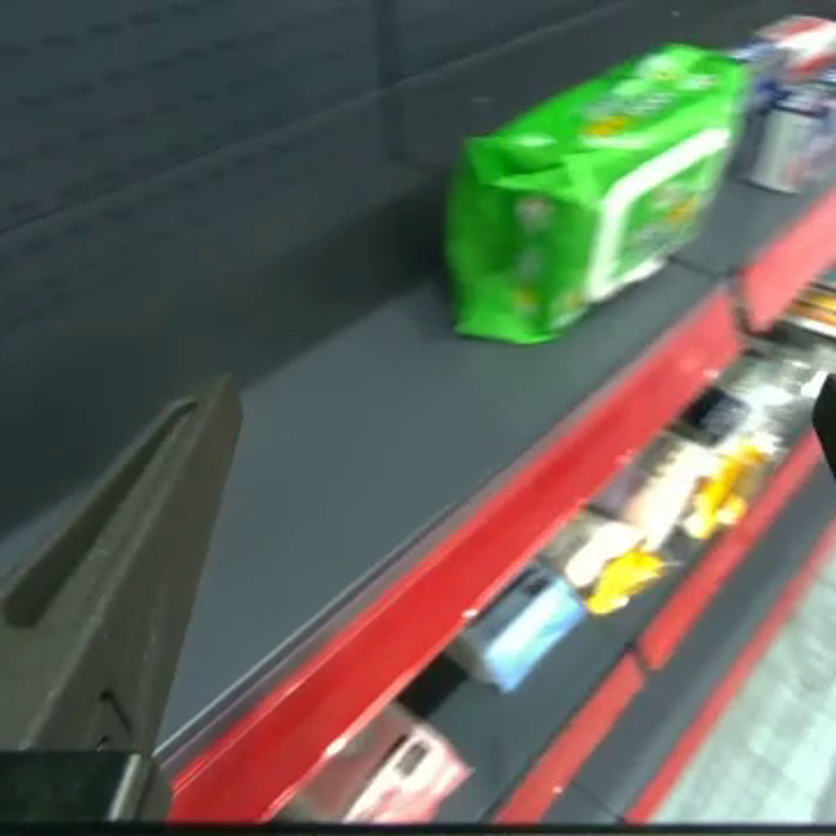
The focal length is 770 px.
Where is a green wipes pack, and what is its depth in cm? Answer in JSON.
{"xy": [586, 186], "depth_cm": 36.2}
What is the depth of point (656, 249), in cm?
44.7
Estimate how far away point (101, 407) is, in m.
0.393
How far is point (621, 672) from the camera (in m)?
0.752
